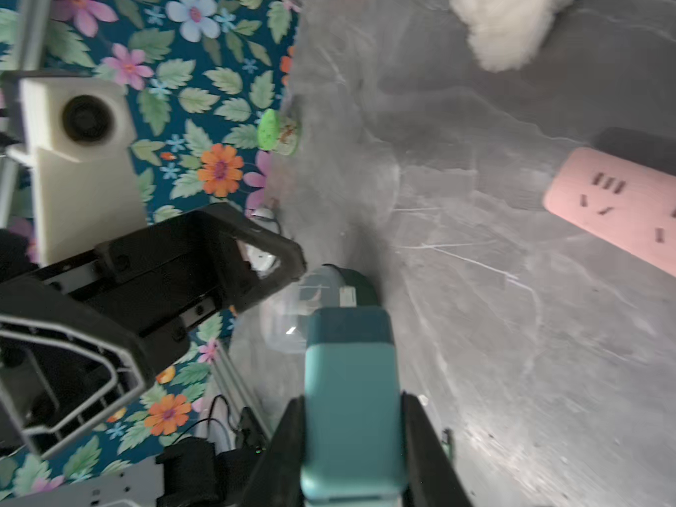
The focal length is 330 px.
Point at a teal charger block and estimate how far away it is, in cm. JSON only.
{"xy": [354, 480], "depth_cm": 6.8}
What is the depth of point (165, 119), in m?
0.627
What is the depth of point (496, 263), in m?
0.281
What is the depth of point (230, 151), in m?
0.705
